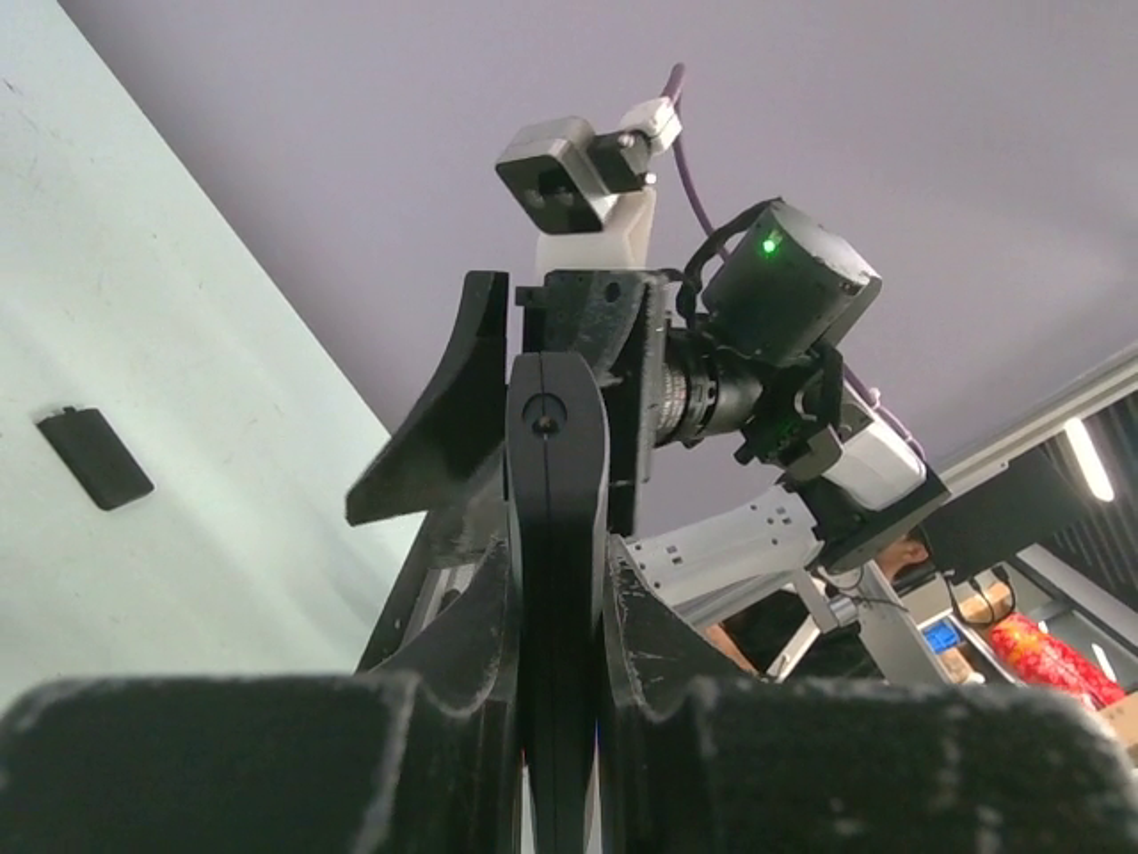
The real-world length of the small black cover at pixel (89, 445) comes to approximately 5.7 cm.
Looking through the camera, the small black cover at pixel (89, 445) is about 36.7 cm away.
